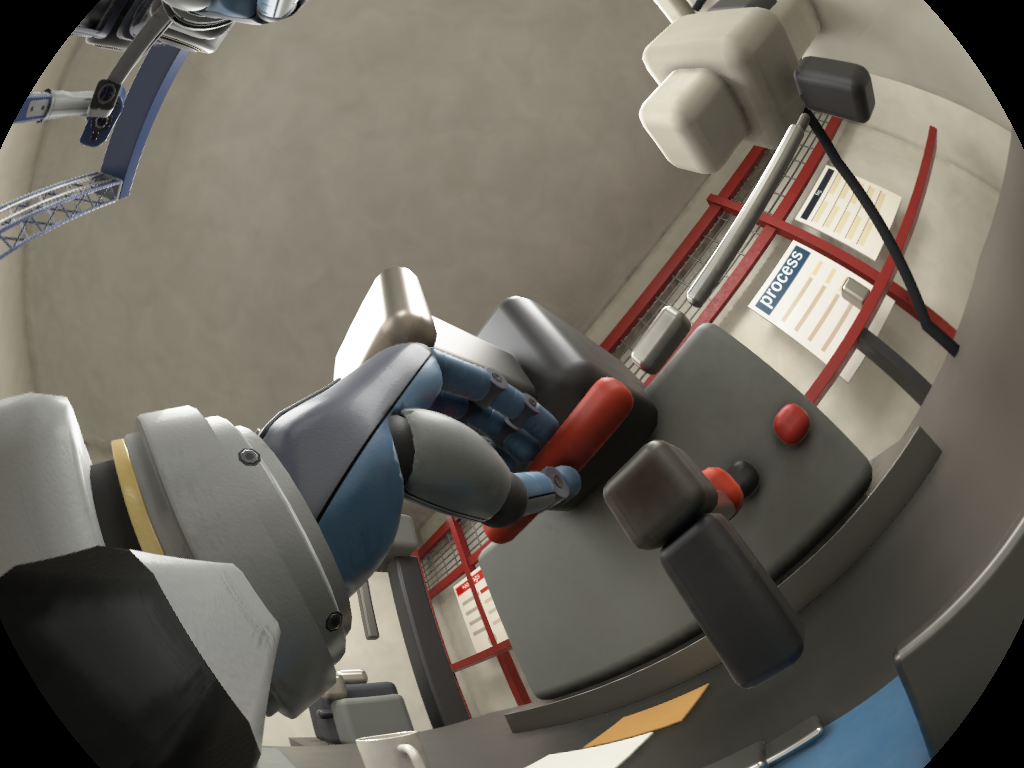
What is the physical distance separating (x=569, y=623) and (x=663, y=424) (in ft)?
1.232

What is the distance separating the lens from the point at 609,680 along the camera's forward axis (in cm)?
39.0

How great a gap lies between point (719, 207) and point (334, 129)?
11.569 ft

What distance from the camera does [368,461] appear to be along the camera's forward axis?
6.4 cm

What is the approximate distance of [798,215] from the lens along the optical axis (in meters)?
1.969

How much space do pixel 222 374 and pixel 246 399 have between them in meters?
0.380

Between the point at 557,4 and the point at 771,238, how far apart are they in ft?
9.094

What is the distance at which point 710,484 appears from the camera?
16.5 cm

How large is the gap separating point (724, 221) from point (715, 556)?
3.895 meters

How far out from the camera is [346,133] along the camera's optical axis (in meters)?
1.807

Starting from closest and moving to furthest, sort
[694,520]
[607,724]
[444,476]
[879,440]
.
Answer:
[444,476], [694,520], [607,724], [879,440]

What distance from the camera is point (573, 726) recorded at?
13.07 inches

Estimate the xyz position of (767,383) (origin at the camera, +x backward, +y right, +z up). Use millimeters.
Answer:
(-381, 356, 1)

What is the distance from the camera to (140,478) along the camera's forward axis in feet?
0.081

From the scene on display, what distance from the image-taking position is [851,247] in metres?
1.570

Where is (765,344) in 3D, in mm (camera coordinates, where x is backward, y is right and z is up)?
(-2285, 2127, 331)

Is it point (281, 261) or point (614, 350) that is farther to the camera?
point (614, 350)

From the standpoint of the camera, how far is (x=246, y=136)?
1.460 m

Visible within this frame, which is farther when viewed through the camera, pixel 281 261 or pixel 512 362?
pixel 281 261

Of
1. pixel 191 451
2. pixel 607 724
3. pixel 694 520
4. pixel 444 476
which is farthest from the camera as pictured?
pixel 607 724

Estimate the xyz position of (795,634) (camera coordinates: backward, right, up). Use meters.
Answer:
(-0.084, 0.127, -0.113)

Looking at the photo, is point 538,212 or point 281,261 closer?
point 281,261

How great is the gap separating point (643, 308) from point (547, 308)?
3.258ft
